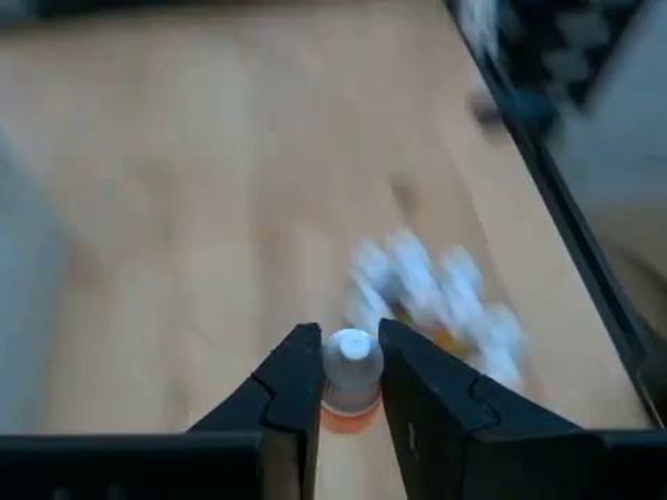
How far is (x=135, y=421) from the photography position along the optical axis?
214 millimetres

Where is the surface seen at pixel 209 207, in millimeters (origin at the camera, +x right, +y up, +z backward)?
(-80, 27, -284)

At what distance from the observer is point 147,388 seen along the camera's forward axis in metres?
0.222

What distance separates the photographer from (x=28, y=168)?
305 mm

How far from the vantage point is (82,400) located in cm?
21.9

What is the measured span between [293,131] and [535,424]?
28.4 cm

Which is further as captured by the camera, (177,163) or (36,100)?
(36,100)

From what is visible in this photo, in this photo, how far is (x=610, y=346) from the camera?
0.232 m

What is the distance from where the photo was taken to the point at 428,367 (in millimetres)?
80

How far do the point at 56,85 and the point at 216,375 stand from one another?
29.1cm

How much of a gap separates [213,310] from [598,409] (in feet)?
0.645

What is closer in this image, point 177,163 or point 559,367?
point 559,367

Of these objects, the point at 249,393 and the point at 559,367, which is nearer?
the point at 249,393

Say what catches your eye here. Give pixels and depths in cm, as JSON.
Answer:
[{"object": "small orange bottle", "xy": [348, 372], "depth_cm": 9.3}]

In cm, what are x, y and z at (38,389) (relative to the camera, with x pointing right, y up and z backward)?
(-15.4, -7.3, -22.2)

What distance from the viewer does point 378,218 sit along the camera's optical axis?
277 millimetres

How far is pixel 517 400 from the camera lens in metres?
0.068

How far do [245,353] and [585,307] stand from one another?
0.180 m
